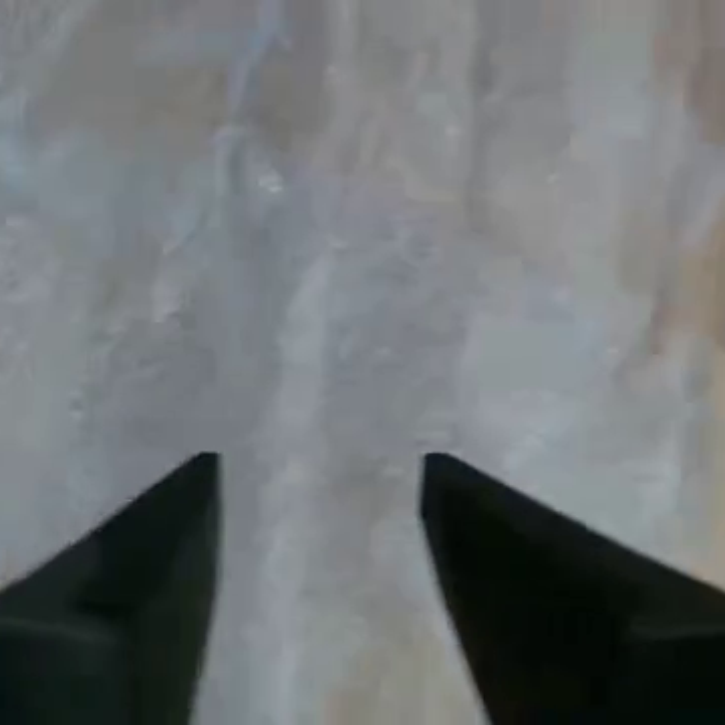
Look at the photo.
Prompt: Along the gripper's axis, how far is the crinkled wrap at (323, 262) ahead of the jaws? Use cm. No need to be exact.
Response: 11 cm

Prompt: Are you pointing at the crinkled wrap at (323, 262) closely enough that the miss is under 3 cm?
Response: Yes

